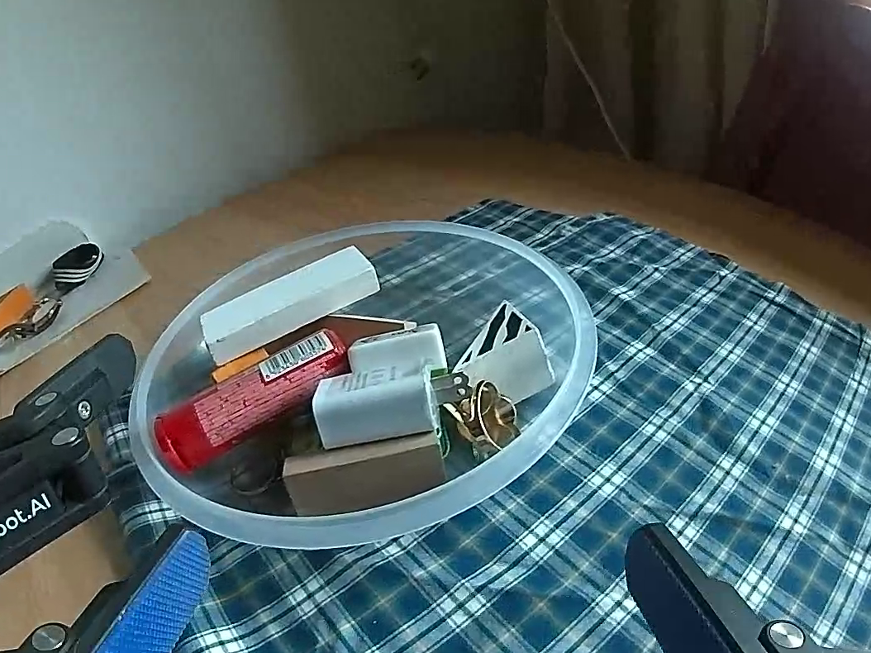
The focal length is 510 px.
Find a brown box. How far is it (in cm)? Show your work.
Location: (364, 475)
Endpoints: (286, 490), (443, 464)
Apparent size = sqrt((443 - 286)**2 + (490 - 464)**2) = 159 px
Physical size ~ 6.0 cm
Distance = focal length * physical size / apparent size = 510 * 6.0 / 159 = 19.2 cm
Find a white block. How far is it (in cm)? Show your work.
Location: (289, 302)
Endpoints: (203, 342), (372, 264)
Apparent size = sqrt((372 - 203)**2 + (342 - 264)**2) = 186 px
Physical size ~ 9.2 cm
Distance = focal length * physical size / apparent size = 510 * 9.2 / 186 = 25.2 cm
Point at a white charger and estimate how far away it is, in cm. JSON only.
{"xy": [377, 406], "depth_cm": 18.3}
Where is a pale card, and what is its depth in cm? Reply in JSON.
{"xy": [119, 283], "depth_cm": 40.6}
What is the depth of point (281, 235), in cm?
41.8
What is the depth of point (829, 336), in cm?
23.6
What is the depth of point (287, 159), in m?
0.571
